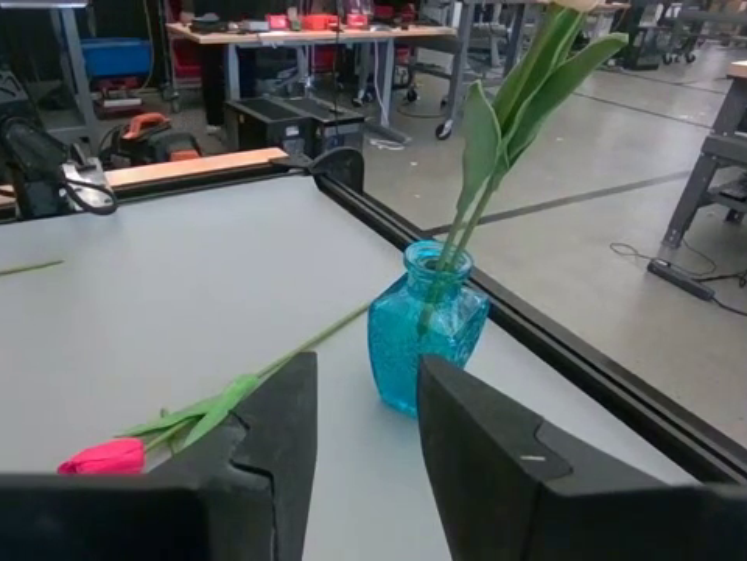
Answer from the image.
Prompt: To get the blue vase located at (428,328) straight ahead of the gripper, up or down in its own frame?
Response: Down.

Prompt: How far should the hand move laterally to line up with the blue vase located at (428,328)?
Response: Right by 5.8 cm.

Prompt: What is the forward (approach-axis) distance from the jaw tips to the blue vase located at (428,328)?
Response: 20.1 cm.

